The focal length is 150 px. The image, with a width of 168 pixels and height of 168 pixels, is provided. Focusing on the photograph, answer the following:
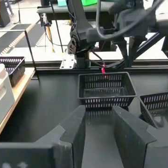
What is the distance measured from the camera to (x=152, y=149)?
53 millimetres

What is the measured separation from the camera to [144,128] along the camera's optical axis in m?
0.070

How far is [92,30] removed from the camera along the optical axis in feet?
1.067

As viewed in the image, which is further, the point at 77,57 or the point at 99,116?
the point at 77,57

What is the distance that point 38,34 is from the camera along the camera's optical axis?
3.188m

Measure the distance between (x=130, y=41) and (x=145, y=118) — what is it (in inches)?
7.61

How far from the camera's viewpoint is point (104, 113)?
1.355ft

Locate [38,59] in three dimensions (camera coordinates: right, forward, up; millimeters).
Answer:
(-195, 643, 102)

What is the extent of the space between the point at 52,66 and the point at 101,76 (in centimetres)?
22.4

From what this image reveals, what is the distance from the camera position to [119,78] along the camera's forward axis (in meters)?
0.482

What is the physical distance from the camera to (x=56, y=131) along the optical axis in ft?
0.221

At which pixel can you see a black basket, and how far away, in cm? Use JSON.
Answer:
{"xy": [105, 89], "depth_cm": 49.2}

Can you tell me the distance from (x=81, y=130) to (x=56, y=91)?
42.8cm

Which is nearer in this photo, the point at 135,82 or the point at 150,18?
the point at 150,18

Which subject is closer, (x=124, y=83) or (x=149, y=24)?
(x=149, y=24)

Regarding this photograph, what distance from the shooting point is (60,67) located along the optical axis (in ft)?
1.890

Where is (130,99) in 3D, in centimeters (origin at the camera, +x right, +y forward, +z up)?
(12.5, 39.9, -4.0)

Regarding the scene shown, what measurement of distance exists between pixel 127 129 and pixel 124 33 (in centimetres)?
25.5
